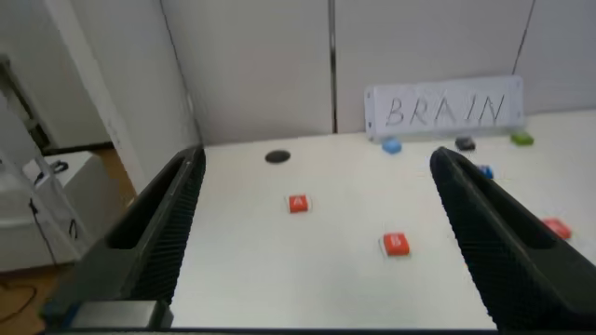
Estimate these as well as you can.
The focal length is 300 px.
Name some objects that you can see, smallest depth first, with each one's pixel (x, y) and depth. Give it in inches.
- red block: [561, 229]; 16.5 in
- red block: [396, 244]; 16.8 in
- red block: [299, 203]; 20.6 in
- blue object: [486, 170]; 21.6 in
- green object: [521, 139]; 24.5 in
- small black object: [463, 143]; 24.7 in
- blue object: [392, 146]; 25.4 in
- white sign: [463, 106]; 26.4 in
- small black object: [277, 156]; 26.8 in
- small black object: [58, 167]; 48.9 in

